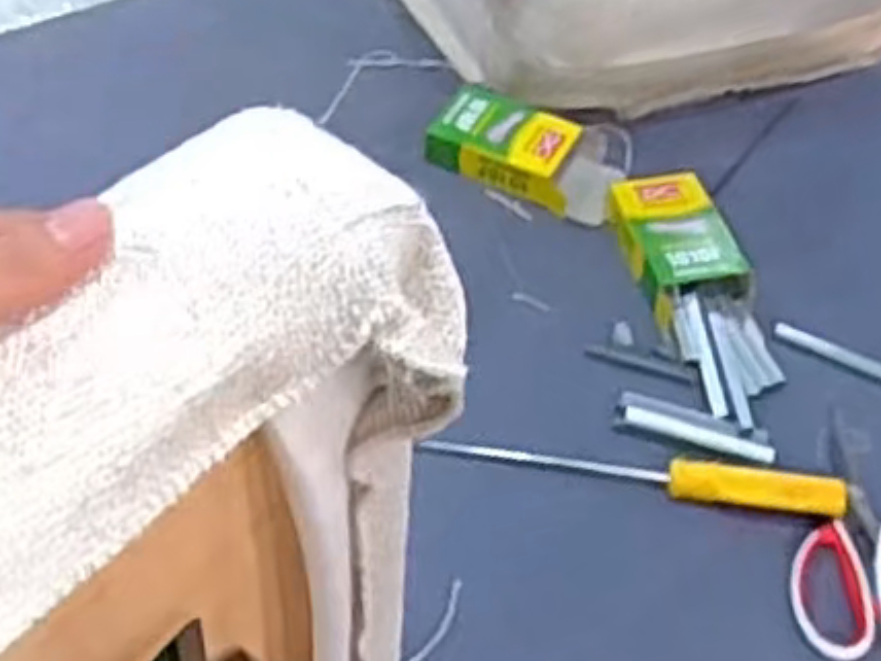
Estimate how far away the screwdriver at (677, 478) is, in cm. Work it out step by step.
Edges: (419, 446), (851, 500)
Physical span across the view ≈ 28.2 cm
Span in the image = sqrt((851 - 419)^2 + (500 - 446)^2) = 435 px
Focal length ≈ 1310 px
Distance from the camera = focal length * physical span / span in the image = 1310 * 28.2 / 435 = 84.9 cm
